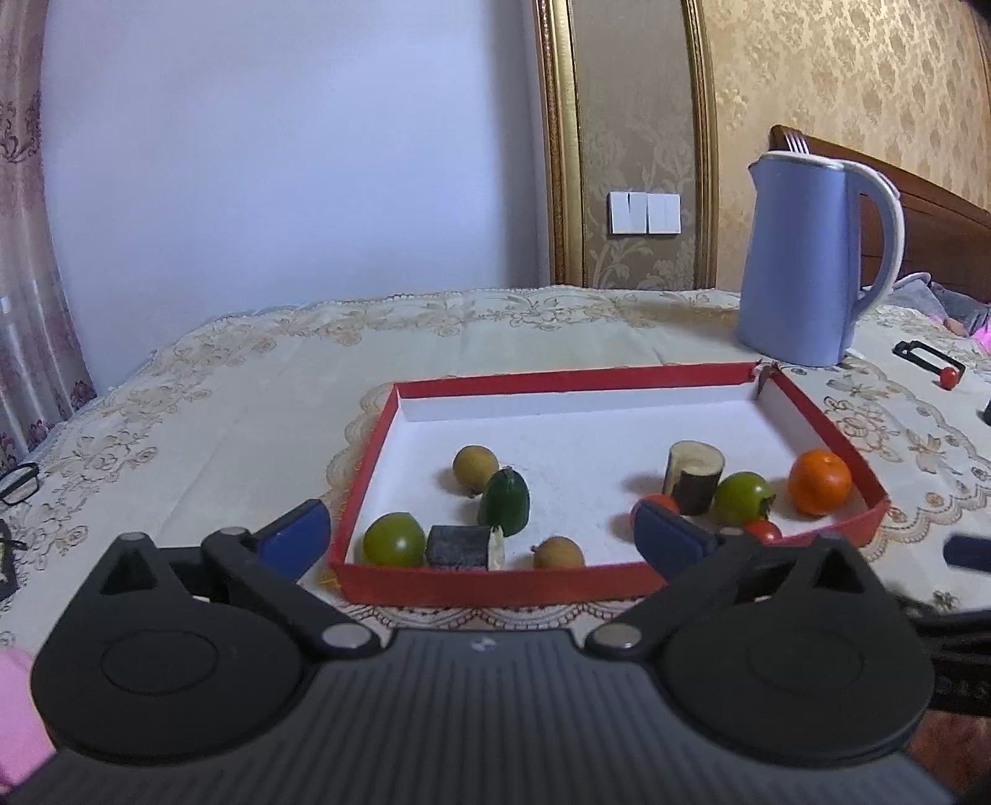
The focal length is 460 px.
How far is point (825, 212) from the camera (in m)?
0.349
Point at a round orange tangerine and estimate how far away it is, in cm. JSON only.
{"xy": [819, 482], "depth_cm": 21.7}
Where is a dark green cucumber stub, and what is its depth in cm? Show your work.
Pixel: (506, 502)
Opposite edges: (484, 490), (529, 512)
Size in the image = √((529 − 484)² + (512 − 490)²) = 50 px
Real size ≈ 2.7 cm
Distance = focal length × real size ÷ size in the image = 460 × 2.7 ÷ 50 = 24.8 cm
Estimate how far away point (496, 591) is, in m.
0.193
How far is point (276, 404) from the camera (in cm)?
41.0
